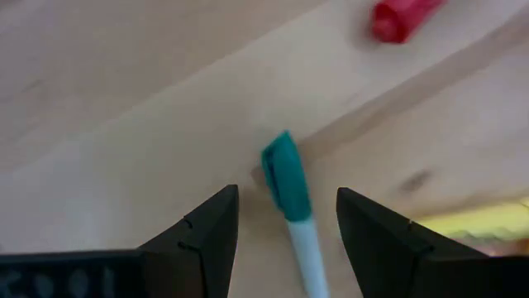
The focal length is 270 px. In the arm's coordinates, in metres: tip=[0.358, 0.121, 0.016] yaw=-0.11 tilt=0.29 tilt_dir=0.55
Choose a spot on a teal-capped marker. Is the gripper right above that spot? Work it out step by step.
Teal-capped marker: at (286, 189)
Going straight down, the gripper lands at: (291, 198)
Error right in the image ~ -0.004 m
Error up in the image ~ 0.005 m
Image right, in the arm's axes = (cos(yaw), sin(yaw)) = (cos(-0.11), sin(-0.11)) = (0.994, -0.110)
Image up, in the arm's axes = (-sin(yaw), cos(yaw)) = (0.110, 0.994)
Move = error right * image right + error up * image up = -0.004 * (0.994, -0.110) + 0.005 * (0.110, 0.994) = (-0.003, 0.005) m
Target = tip + move = (0.358, 0.121) + (-0.003, 0.005) = (0.355, 0.126) m
Distance to move = sqrt((-0.003)**2 + 0.005**2) = 0.006 m
Lined up (within 0.02 m)? 0.006 < 0.02, so yes
